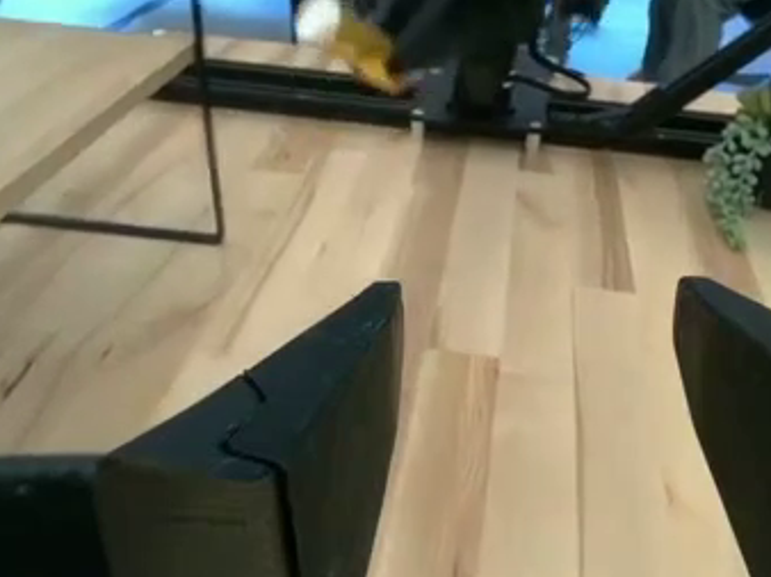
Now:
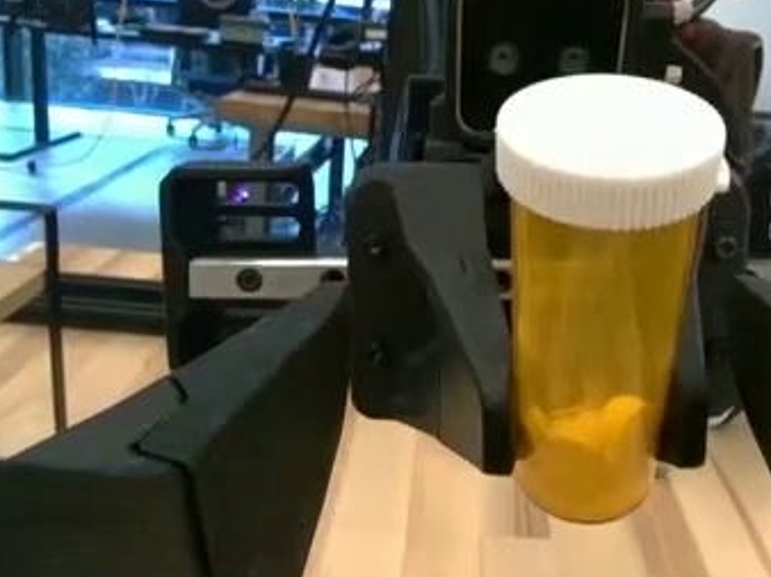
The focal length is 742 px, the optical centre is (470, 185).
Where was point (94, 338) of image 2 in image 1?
[222, 114]
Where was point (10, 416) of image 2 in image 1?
[164, 176]
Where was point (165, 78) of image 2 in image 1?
out of view
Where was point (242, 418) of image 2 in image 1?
on the gripper
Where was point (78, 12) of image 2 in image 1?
out of view
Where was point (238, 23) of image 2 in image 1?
out of view
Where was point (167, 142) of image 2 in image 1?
out of view
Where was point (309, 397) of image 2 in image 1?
on the gripper
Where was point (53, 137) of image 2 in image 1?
out of view
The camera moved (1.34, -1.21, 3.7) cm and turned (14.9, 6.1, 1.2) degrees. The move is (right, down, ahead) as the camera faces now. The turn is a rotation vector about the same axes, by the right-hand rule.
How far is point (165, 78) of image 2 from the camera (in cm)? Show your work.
Same point in image 1: out of view, so can't triangulate
Depth by eye ≈ 388.7 cm
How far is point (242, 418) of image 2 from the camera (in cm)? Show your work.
Same point in image 1: it moves with the camera, so can't triangulate
Depth by eye ≈ 6.8 cm
